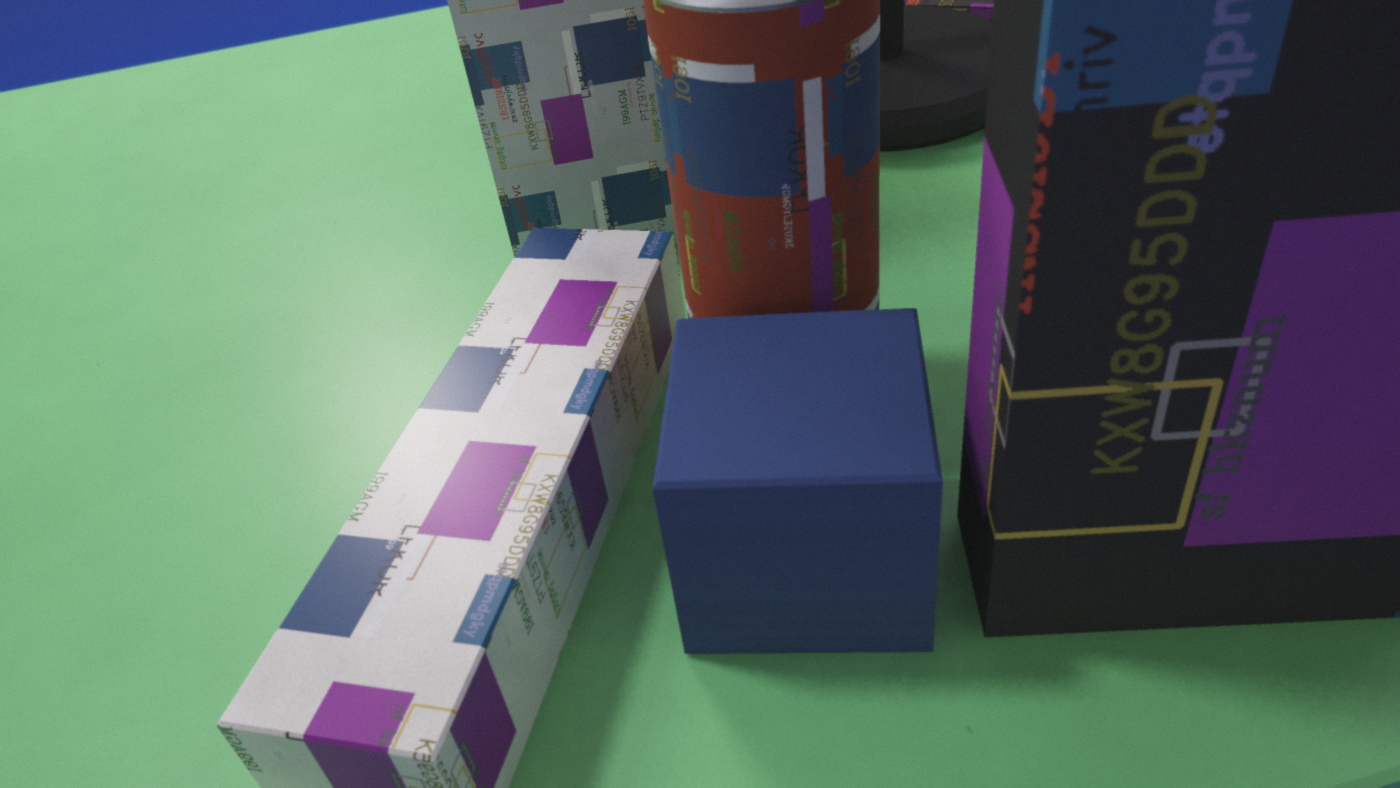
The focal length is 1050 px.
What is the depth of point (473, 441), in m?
0.261
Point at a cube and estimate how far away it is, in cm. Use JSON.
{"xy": [800, 484], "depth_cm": 21.1}
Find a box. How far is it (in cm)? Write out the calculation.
Pixel: (472, 534)
Edge pixels: (386, 458), (585, 586)
Size in the image = sqrt((585 - 386)^2 + (586 - 458)^2) = 237 px
True size ≈ 5.8 cm
Depth = focal length * true size / size in the image = 1050 * 5.8 / 237 = 25.7 cm
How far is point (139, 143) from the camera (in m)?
0.517
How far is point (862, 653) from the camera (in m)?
0.247
